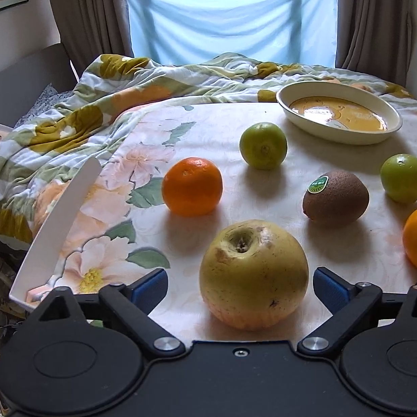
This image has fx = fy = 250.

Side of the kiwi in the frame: right.
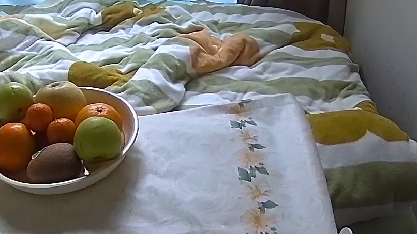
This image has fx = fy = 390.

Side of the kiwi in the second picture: left.
